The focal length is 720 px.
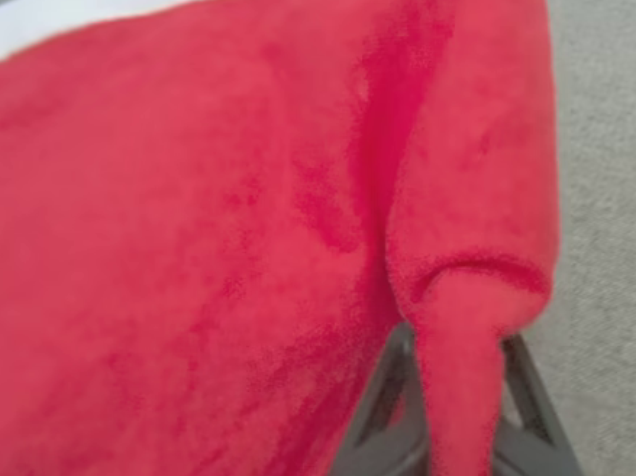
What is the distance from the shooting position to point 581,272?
16.1cm

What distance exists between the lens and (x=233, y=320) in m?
0.122

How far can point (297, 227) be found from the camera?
123 mm

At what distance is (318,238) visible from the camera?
0.121m

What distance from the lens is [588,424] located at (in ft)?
0.444

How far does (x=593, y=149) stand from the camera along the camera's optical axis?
19.0 cm

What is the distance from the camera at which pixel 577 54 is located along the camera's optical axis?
0.224m

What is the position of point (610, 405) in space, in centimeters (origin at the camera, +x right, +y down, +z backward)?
(6.0, 3.5, -13.8)

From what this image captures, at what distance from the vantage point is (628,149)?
7.45 inches

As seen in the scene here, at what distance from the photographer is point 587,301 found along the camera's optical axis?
15.5cm
